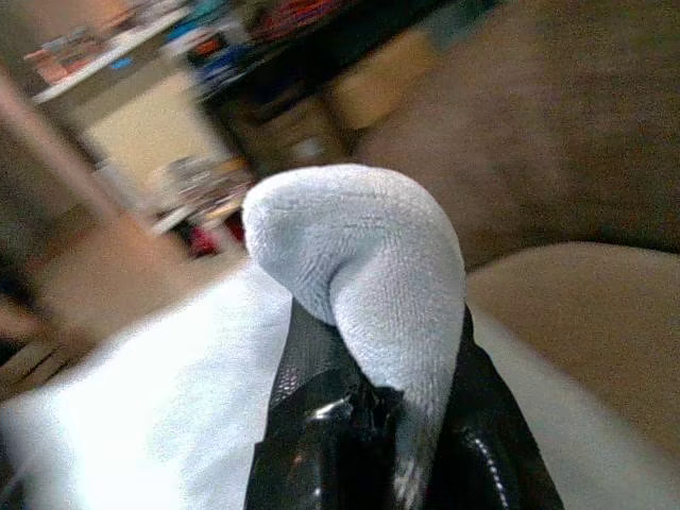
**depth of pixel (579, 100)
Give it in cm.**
It's 56 cm away.

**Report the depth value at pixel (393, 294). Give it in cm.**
Estimated at 6 cm.

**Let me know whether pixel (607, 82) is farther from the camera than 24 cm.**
yes

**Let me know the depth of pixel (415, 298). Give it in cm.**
6 cm.

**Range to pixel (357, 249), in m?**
I'd say 0.06 m.

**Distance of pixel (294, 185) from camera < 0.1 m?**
yes

